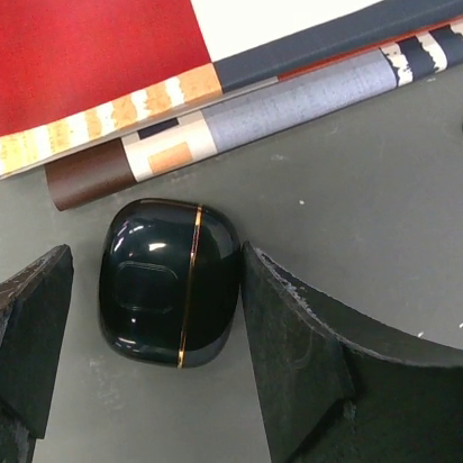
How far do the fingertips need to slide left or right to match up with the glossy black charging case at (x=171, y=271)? right by 0.5 centimeters
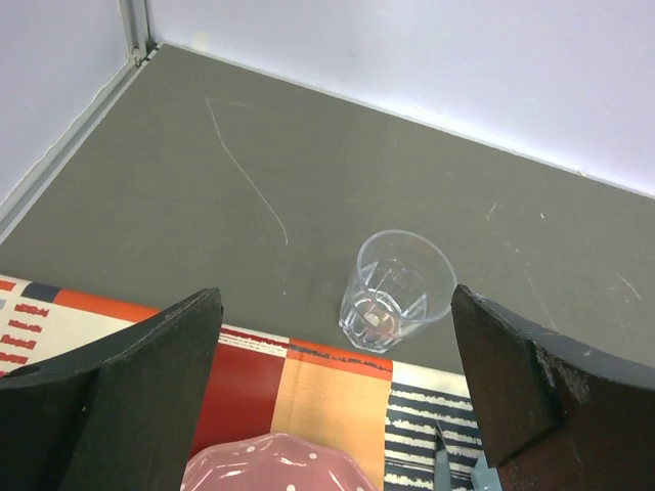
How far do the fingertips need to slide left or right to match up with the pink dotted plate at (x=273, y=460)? left by 4.2 centimeters
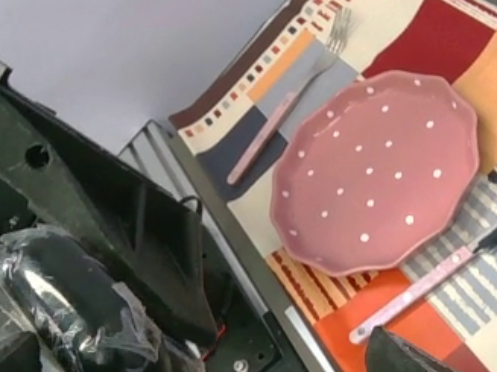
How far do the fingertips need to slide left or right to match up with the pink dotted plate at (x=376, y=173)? right by 14.3 centimeters
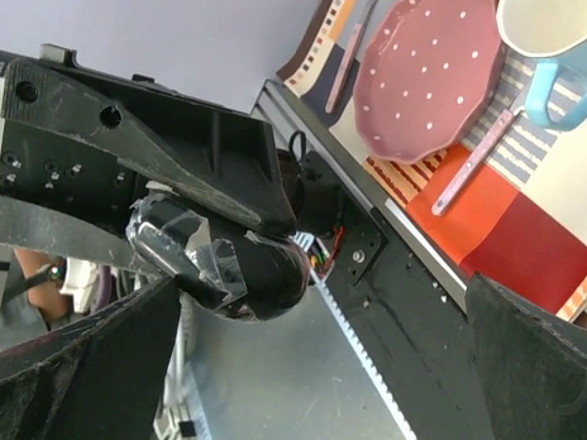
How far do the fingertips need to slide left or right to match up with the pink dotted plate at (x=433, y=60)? right by 10.4 centimeters
